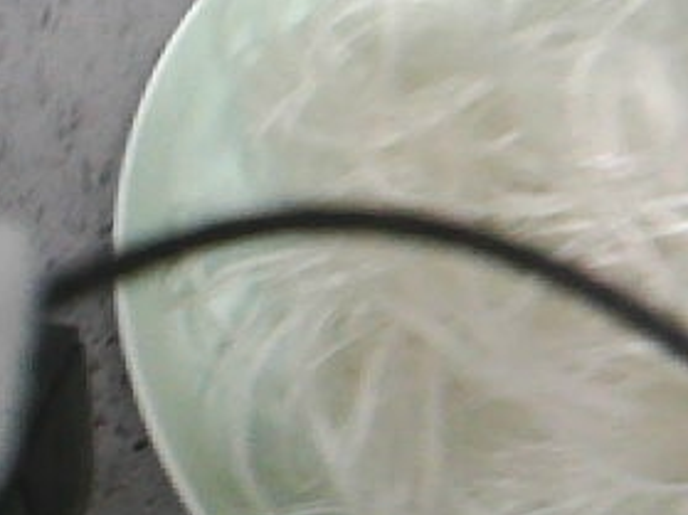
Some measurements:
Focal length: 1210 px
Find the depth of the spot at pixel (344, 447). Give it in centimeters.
23.3 cm.

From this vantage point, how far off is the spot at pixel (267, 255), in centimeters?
About 24.7 cm from the camera.

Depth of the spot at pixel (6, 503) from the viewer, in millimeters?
It's about 93 mm away.

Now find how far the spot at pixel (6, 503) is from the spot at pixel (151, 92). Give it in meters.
Around 0.157 m, point to point.

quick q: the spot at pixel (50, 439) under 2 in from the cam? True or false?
False.

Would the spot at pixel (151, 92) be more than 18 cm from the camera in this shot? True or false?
True.

